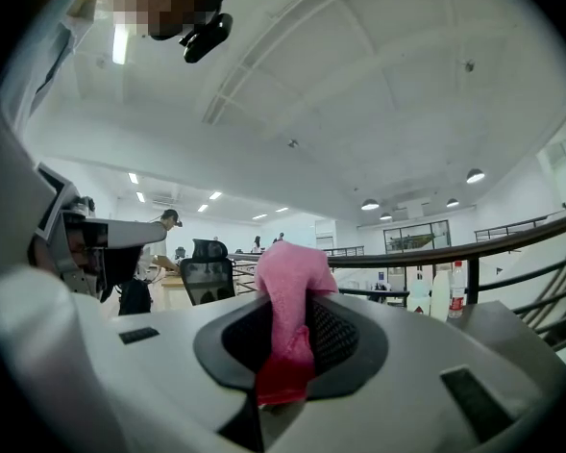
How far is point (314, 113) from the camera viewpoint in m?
2.317

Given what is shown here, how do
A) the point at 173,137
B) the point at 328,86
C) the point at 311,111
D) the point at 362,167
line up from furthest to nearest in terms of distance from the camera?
the point at 362,167 → the point at 311,111 → the point at 173,137 → the point at 328,86

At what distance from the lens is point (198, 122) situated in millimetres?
2152

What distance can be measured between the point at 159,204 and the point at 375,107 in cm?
805.5

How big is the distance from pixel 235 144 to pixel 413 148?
4411mm

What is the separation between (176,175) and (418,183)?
7242 mm

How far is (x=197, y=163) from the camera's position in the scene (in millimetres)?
2266

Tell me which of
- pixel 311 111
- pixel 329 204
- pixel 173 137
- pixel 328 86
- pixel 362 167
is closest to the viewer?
pixel 328 86

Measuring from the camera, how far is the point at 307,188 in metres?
3.947

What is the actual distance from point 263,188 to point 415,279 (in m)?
8.145

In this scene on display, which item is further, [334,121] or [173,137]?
[334,121]

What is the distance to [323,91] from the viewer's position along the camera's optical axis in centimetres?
182.7

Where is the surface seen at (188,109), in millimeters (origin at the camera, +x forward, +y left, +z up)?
(1943, 1754, 2080)

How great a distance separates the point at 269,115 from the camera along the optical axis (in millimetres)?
2387

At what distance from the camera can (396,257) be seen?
649 millimetres

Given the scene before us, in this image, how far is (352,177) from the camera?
440.9cm

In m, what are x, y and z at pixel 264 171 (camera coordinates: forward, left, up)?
(3.113, 0.418, 1.218)

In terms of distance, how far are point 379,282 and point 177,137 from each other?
9.348 metres

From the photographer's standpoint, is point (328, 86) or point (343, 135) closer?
point (328, 86)

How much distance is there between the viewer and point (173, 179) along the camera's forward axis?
2.084m

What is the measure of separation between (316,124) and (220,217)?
5506 millimetres

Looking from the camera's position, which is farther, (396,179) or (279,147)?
(396,179)

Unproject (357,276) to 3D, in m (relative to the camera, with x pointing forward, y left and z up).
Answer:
(6.347, -3.578, -2.460)
